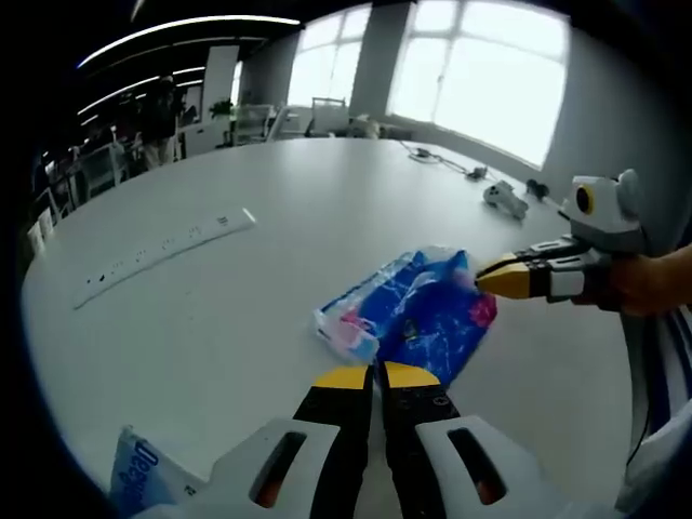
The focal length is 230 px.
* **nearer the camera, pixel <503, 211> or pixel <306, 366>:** Pixel <306, 366>.
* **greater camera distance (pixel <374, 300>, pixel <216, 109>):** Pixel <216, 109>.
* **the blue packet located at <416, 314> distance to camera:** 16 cm.
